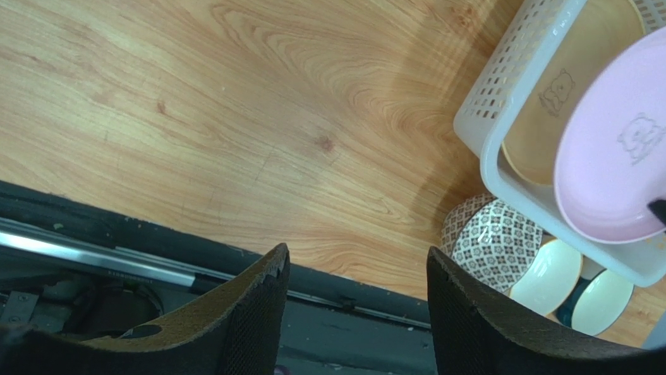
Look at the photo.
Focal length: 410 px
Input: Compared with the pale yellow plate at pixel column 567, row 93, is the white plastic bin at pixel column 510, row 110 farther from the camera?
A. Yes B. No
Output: B. No
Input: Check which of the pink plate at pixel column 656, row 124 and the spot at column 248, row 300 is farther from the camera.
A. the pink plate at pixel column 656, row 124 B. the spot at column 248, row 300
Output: A. the pink plate at pixel column 656, row 124
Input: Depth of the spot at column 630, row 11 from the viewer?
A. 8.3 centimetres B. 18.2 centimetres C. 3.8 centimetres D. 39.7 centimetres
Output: D. 39.7 centimetres
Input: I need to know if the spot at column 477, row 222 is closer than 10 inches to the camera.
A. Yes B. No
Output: B. No
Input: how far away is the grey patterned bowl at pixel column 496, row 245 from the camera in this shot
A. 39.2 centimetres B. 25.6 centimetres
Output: A. 39.2 centimetres
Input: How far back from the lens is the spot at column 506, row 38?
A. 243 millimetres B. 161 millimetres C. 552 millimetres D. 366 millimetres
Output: D. 366 millimetres
